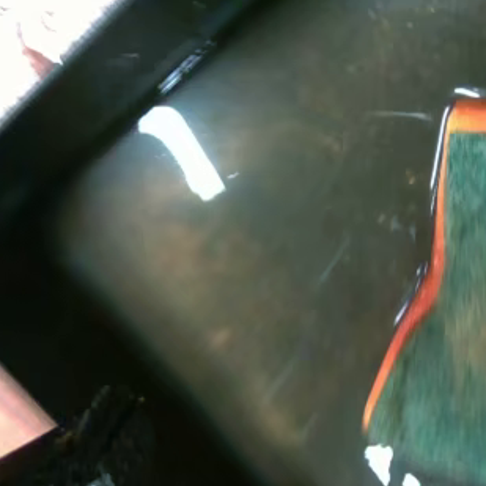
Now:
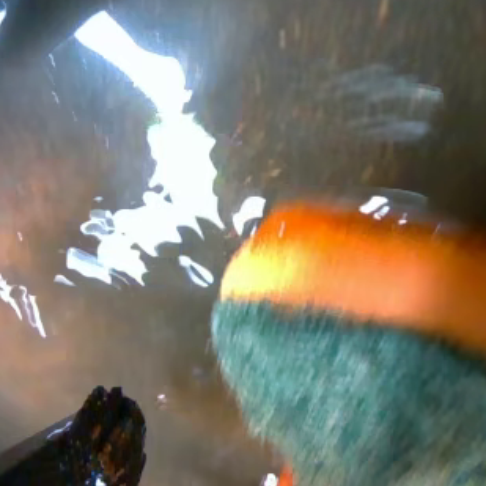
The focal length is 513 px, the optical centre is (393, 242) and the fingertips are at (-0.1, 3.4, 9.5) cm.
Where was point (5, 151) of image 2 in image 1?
[250, 93]
